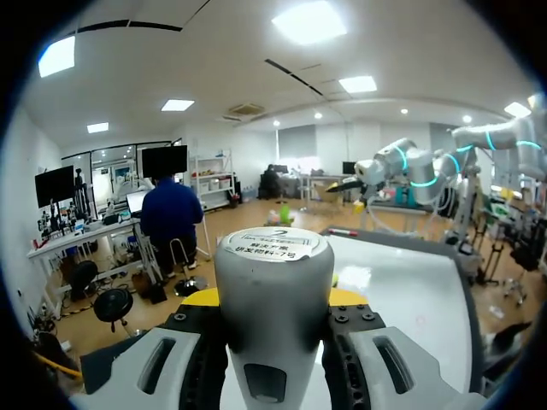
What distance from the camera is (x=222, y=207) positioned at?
16.515 ft

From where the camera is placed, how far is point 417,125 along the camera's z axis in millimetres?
3413

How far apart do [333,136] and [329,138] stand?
157 millimetres

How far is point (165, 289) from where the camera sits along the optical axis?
1.49 metres

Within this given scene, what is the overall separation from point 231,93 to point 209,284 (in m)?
3.26

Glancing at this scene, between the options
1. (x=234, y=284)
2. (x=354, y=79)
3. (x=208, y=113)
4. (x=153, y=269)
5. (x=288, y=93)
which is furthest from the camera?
(x=208, y=113)

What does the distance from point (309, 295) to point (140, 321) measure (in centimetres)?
176.4

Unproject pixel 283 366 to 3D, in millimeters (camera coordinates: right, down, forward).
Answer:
(3, 80, 68)

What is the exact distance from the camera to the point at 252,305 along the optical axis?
6.4cm

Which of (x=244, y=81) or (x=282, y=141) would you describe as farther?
(x=282, y=141)

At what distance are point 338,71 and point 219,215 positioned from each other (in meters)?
3.96

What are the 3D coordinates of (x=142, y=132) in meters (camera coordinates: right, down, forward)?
(-4.001, -2.326, 3.845)

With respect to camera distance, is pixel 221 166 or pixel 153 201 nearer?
pixel 153 201

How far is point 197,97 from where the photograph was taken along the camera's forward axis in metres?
2.75

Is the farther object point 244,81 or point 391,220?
point 391,220

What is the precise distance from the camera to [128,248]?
6.809ft

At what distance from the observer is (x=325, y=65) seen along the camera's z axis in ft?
6.35

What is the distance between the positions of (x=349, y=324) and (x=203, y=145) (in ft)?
17.31

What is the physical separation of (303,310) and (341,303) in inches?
1.21

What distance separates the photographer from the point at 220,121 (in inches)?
181.93

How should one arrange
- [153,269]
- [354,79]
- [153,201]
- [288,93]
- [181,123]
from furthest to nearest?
1. [181,123]
2. [288,93]
3. [354,79]
4. [153,269]
5. [153,201]

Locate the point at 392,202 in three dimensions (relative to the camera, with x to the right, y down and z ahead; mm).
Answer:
(1077, -82, 1459)

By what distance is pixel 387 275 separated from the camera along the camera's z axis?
0.46 meters
